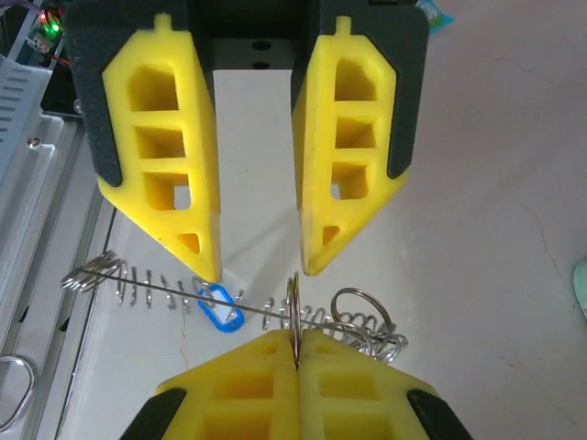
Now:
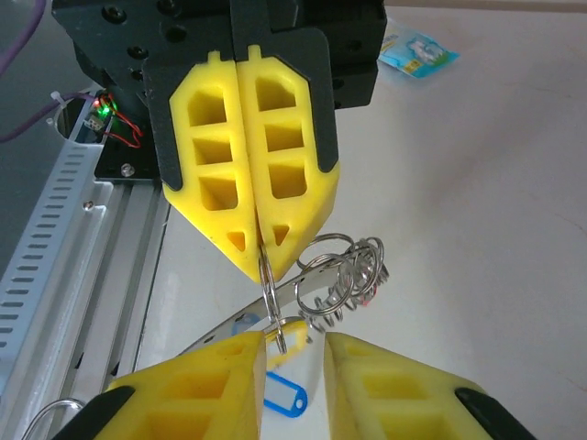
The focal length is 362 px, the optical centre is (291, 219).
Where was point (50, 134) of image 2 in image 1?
out of view
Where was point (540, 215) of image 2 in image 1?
[503, 201]
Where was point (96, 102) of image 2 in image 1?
[42, 16]
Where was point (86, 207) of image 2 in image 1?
[31, 144]
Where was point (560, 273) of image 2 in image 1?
[511, 259]
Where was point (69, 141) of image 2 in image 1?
[8, 60]
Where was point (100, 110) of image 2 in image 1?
[47, 27]
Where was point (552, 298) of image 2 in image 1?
[500, 281]
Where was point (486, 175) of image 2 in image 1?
[460, 154]
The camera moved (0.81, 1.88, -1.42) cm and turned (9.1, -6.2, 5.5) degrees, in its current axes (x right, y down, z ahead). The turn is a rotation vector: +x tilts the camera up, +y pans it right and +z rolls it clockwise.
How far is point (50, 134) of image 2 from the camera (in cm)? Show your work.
Match in image 1: out of view, so can't triangulate
Depth by eye ≈ 39.9 cm
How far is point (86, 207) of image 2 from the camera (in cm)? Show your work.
Match in image 1: (31, 144)
Lens distortion: small
Corrected for the turn = (31, 144) rotated by (-9.1, 6.2, -5.5) degrees = (87, 227)
Disparity in y = 227 - 207 = 20 px
Pixels from centre = 227 - 219 = 8 px
Depth = (focal length · move down - pixels from centre · move ahead) / disparity = (362 · 1.88 - 8 · (-1.42)) / 20 = (680.56 - (-11.36)) / 20 = 691.92 / 20 = 34.6 cm
